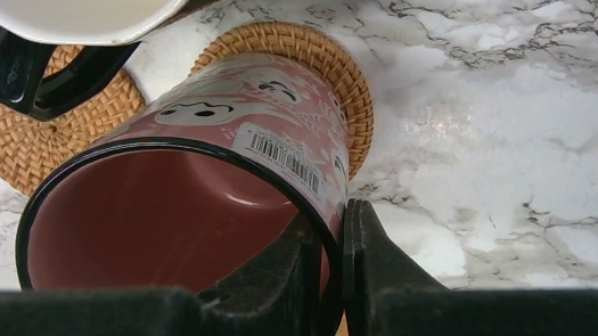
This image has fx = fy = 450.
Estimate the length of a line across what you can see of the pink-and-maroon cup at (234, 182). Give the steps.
True size ≈ 7.2 cm
Edges: (71, 160), (345, 198)
Apparent size = √((345 - 71)² + (198 - 160)²) = 277 px
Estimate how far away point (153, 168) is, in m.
0.17
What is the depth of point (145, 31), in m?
0.11
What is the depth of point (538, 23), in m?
0.21
